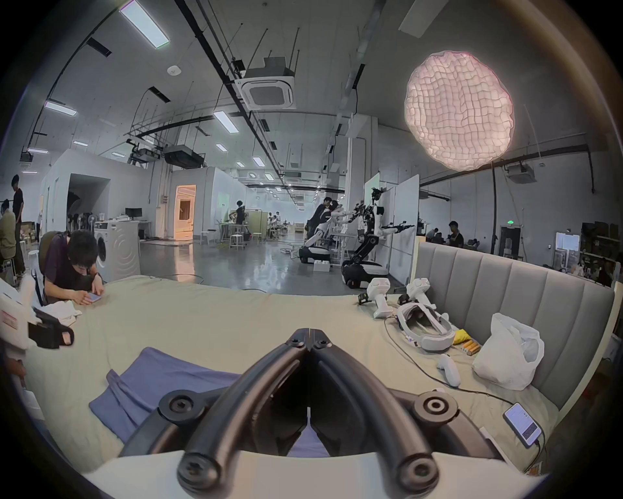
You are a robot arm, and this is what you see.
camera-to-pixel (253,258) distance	4.36m.
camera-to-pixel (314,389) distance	0.08m.
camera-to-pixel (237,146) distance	6.15m.
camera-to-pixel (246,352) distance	0.49m.
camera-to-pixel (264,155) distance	6.65m.
